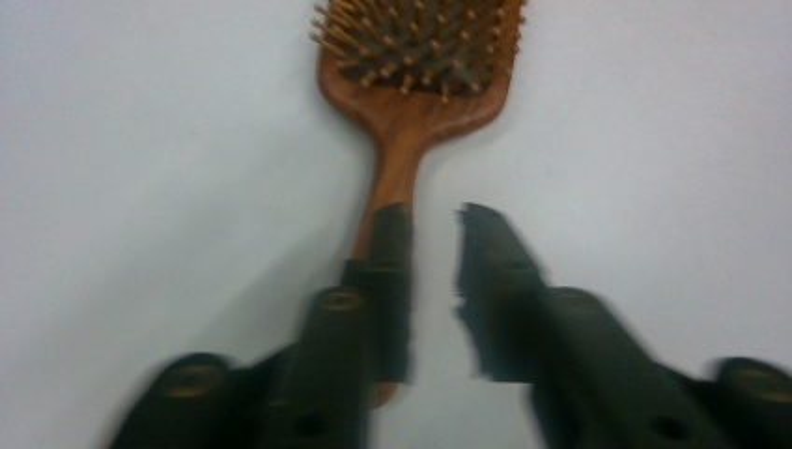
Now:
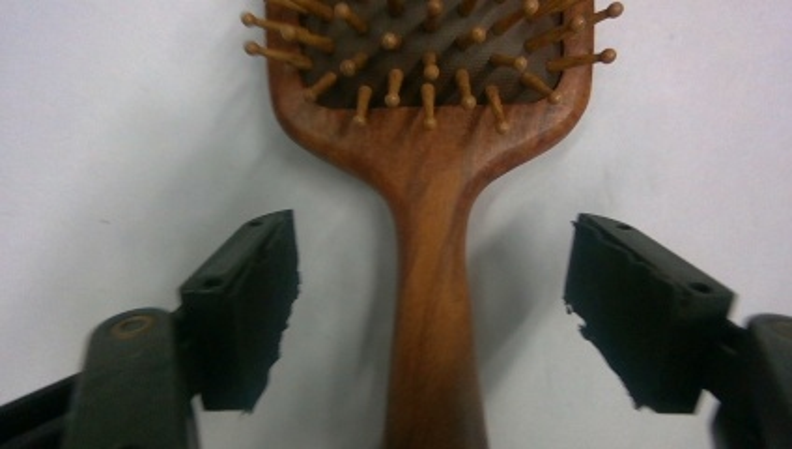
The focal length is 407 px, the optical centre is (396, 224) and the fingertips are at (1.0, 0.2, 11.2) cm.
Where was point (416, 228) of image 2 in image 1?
[387, 158]
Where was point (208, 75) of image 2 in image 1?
[279, 57]
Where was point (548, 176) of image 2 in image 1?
[480, 155]
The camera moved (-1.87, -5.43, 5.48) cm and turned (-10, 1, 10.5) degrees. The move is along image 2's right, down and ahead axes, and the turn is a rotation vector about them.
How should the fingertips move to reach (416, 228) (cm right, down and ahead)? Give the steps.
Same point in image 1: (387, 158)
Lens distortion: small
Without the rotation = (387, 158) rotated by (10, -1, -10.5) degrees = (360, 86)
Parallax in y = 86 - 228 = -142 px
Pixels from centre = 86 - 224 = -138 px
Depth = (focal length * move down - pixels from centre * move ahead) / parallax = (407 * (-5.43) - (-138) * 5.48) / (-142) = (-2210.01 - (-756.24)) / (-142) = -1453.77 / (-142) = 10.2 cm
Right of the camera = (x - centre x) * depth / focal length = (416 - 396) * 10.2 / 407 = 0.5 cm
Down from the camera = (y - centre y) * depth / focal length = (228 - 224) * 10.2 / 407 = 0.1 cm
Offset = (right, down, depth) - fingertips = (0.5, 0.1, 10.2) - (1.0, 0.2, 11.2) = (-0.5, -0.1, -1.0) cm
Is that point where the fingertips would close? yes
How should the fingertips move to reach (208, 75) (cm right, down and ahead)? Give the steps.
Same point in image 1: (279, 57)
Lens distortion: small
Without the rotation = (279, 57) rotated by (10, -1, -10.5) degrees = (222, -6)
Parallax in y = -6 - 75 = -81 px
Pixels from centre = -6 - 224 = -230 px
Depth = (focal length * move down - pixels from centre * move ahead) / parallax = (407 * (-5.43) - (-230) * 5.48) / (-81) = (-2210.01 - (-1260.4)) / (-81) = -949.61 / (-81) = 11.7 cm
Right of the camera = (x - centre x) * depth / focal length = (208 - 396) * 11.7 / 407 = -5.4 cm
Down from the camera = (y - centre y) * depth / focal length = (75 - 224) * 11.7 / 407 = -4.3 cm
Offset = (right, down, depth) - fingertips = (-5.4, -4.3, 11.7) - (1.0, 0.2, 11.2) = (-6.4, -4.5, 0.5) cm
Is that point where the fingertips would close? no
